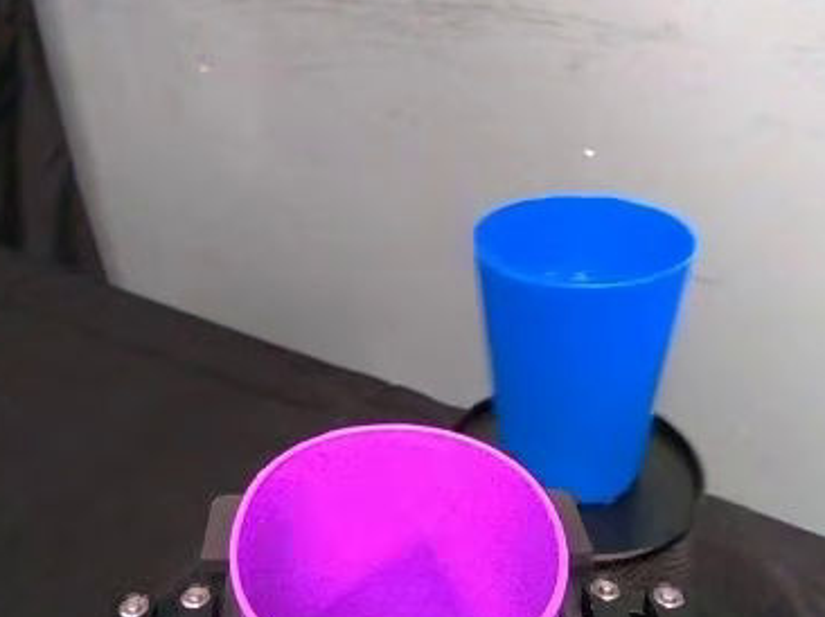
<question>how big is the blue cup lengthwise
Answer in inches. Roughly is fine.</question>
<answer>4 in</answer>
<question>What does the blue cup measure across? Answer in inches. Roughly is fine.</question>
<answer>2 in</answer>
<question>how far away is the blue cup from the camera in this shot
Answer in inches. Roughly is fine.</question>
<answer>9 in</answer>
